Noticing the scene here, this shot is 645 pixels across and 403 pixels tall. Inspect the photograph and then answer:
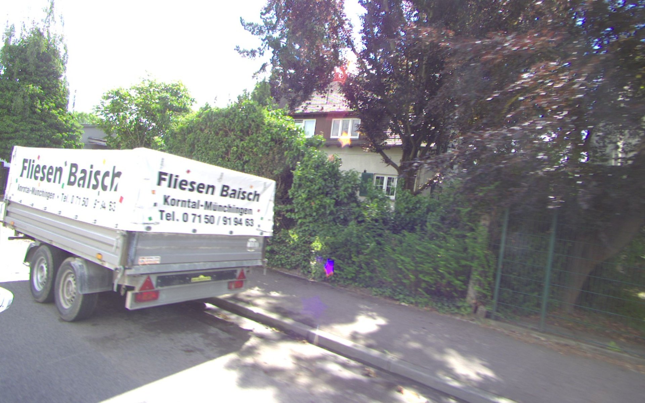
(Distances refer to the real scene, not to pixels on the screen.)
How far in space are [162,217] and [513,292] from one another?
5.35 meters

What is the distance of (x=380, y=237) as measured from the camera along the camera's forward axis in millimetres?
6776

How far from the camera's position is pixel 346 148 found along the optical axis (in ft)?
54.8

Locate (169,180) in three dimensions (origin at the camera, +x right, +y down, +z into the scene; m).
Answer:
(-1.46, -0.27, 3.14)

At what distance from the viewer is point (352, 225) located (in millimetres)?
5977

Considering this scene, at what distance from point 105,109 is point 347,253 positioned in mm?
11650

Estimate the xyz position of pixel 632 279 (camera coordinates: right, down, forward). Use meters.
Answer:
(4.98, 1.07, 5.35)

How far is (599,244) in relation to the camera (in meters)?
4.87

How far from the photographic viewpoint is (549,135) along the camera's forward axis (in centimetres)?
373

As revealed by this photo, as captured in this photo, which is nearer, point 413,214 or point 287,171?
point 413,214

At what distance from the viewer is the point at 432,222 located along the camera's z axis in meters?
6.22

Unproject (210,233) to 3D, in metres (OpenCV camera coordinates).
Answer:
(-1.22, 0.24, 3.57)

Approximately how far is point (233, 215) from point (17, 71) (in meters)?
18.9

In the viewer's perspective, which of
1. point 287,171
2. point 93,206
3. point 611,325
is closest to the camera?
point 93,206

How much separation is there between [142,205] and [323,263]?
3.90 meters

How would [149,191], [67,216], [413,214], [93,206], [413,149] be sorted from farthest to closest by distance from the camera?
[413,149]
[413,214]
[67,216]
[93,206]
[149,191]

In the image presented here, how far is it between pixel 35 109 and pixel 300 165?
16.4 meters

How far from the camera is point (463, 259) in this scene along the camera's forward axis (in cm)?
504

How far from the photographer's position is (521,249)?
533cm

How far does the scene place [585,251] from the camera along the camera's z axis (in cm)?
523

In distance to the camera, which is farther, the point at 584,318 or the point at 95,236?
the point at 584,318

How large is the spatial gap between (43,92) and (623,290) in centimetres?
2254

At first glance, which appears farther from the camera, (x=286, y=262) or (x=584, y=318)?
(x=286, y=262)
